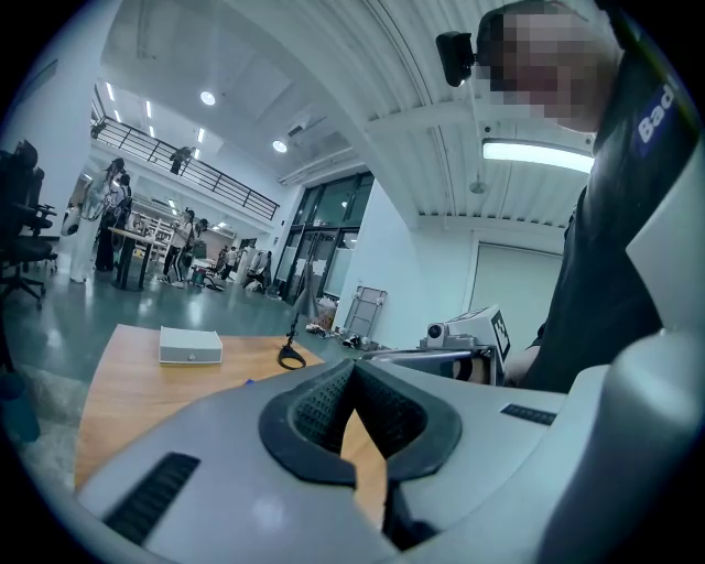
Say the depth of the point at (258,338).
884 mm
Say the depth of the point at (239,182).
4013 mm
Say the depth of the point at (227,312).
2281 mm
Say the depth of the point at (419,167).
1702 mm
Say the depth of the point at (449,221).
2422 mm
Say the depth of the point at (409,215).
2462 mm
